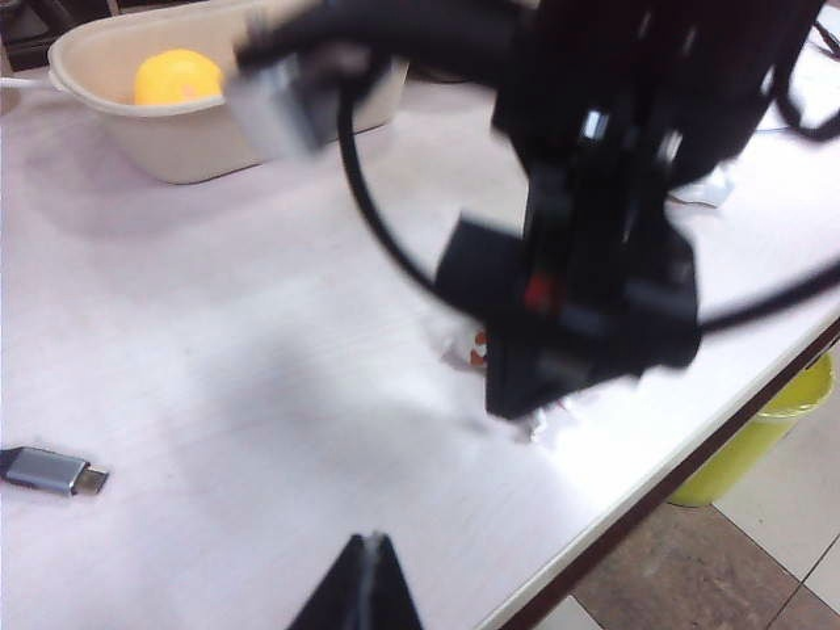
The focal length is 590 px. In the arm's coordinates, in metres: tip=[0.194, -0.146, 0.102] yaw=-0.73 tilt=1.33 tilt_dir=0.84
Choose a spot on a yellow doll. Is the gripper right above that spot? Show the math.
Yellow doll: pixel (177, 78)
Spot straight below the gripper: below the picture
Gap right in the picture ≈ -0.121 m
Gap up in the picture ≈ 0.254 m
Picture right, in the arm's axes = (cos(yaw), sin(yaw)) = (cos(-0.73), sin(-0.73)) = (0.745, -0.667)
Picture up, in the arm's axes = (-sin(yaw), cos(yaw)) = (0.667, 0.745)
Move = gap right * picture right + gap up * picture up = -0.121 * (0.745, -0.667) + 0.254 * (0.667, 0.745) = (0.079, 0.270) m
Goal = tip + move = (0.194, -0.146) + (0.079, 0.270) = (0.273, 0.124) m
Length of the move = sqrt(0.079^2 + 0.270^2) = 0.281 m
Lined up (within 0.02 m)? 0.281 >= 0.02, so no
